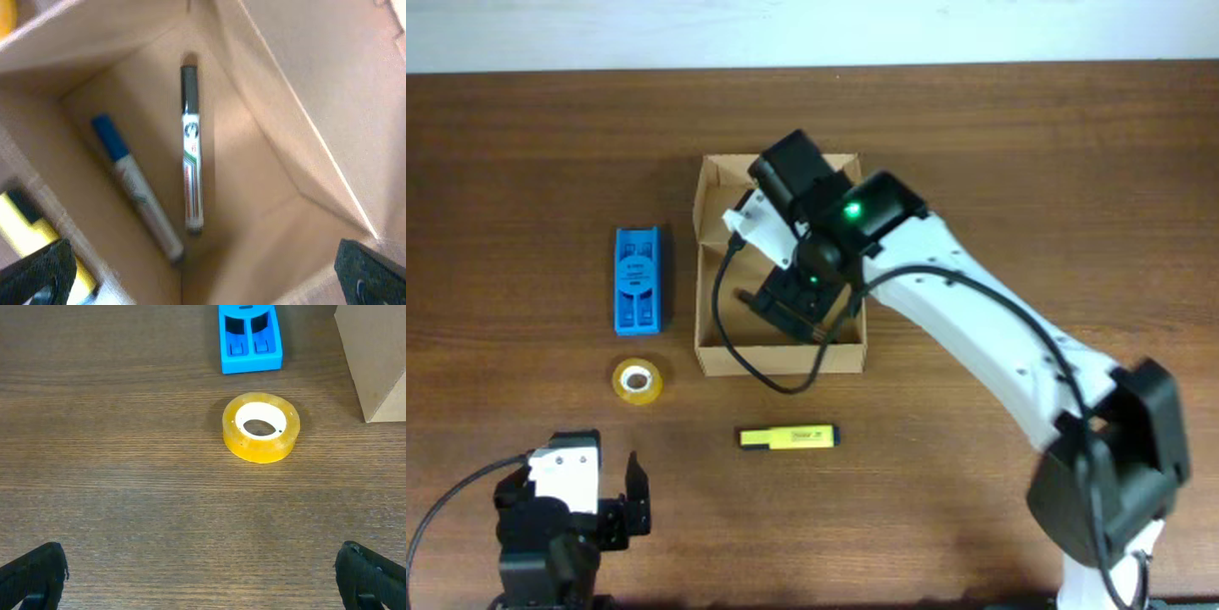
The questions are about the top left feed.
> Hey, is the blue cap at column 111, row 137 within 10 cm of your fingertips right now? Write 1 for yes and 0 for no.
0
